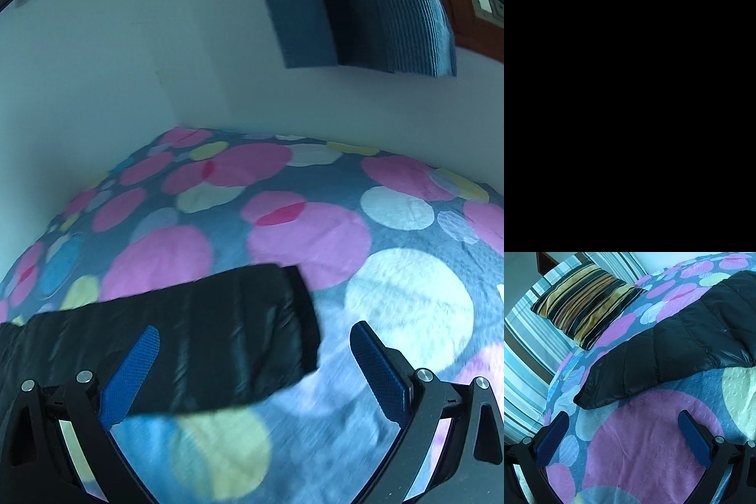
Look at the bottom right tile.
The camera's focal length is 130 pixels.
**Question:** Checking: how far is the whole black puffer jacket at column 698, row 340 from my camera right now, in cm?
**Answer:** 12.3 cm.

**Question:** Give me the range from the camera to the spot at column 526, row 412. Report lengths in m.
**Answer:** 0.527 m.

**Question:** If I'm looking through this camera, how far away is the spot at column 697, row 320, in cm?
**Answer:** 13.8 cm.

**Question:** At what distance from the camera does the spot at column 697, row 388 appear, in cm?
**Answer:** 11.7 cm.

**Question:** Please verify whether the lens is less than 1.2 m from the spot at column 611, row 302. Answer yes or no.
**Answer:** Yes.

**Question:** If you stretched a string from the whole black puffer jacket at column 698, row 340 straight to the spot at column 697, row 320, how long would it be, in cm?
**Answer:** 3.6 cm.

